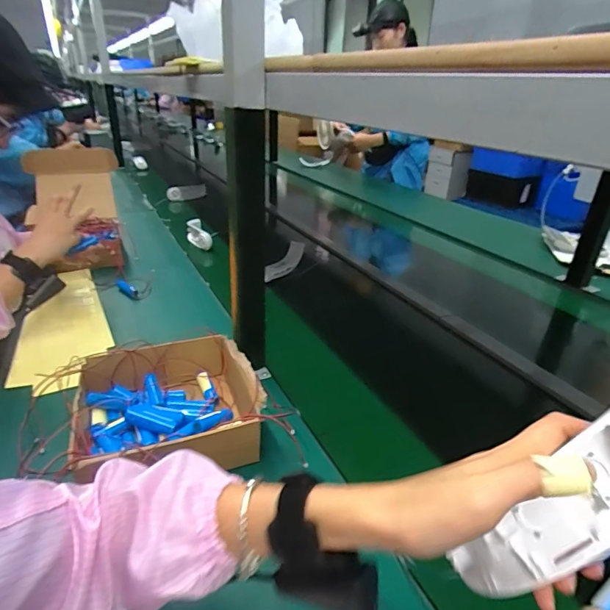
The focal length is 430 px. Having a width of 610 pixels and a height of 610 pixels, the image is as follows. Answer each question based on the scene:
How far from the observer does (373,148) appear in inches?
87.14

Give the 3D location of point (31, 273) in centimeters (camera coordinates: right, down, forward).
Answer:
(-46.2, -5.4, 72.0)

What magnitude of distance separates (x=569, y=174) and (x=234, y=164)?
1.348 meters

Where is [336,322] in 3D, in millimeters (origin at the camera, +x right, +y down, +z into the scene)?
(87, 48, 1189)

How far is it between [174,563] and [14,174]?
1.717 m

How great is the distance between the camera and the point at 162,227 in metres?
1.390

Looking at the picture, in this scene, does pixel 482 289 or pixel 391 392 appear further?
pixel 482 289

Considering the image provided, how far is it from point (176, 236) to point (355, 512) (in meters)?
1.197

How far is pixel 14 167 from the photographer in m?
1.550

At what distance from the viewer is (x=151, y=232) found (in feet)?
4.405

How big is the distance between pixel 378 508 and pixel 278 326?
0.638 meters

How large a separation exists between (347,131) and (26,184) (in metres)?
1.411

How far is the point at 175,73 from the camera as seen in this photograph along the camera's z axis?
899 mm

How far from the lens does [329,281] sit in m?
1.148

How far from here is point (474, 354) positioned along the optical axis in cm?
115.6

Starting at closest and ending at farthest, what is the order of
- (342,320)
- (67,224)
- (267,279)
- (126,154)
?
(67,224)
(267,279)
(342,320)
(126,154)

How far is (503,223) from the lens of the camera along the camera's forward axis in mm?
1721

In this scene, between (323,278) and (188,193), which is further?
(188,193)

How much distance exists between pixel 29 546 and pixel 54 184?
4.101 ft

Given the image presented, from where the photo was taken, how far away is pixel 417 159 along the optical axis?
231.0 cm

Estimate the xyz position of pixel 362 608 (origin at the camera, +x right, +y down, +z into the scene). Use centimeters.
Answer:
(3.8, 20.1, 28.3)

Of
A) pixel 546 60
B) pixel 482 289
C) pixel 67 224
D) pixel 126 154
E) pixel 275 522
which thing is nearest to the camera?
pixel 546 60
